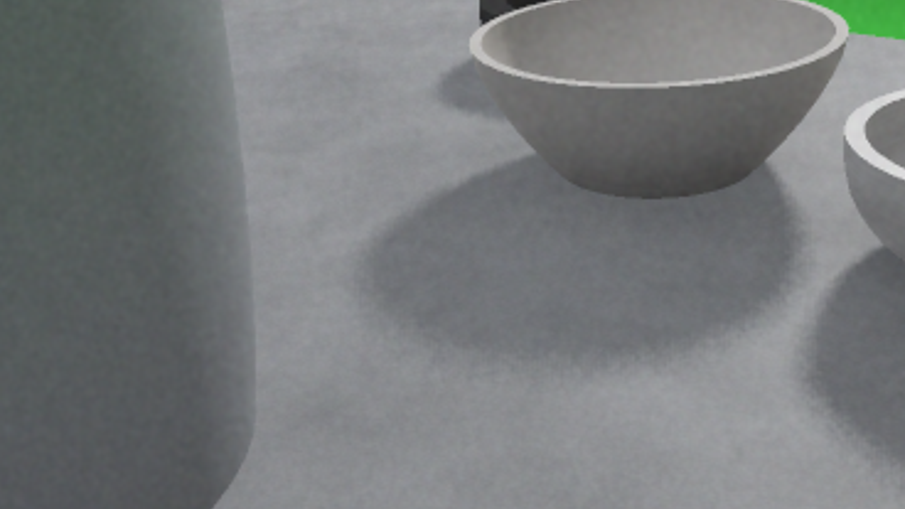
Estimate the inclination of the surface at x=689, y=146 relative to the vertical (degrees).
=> 31
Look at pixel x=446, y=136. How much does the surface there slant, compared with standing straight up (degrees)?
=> 90
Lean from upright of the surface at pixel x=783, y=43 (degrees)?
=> 25
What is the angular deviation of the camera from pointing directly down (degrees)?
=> 64
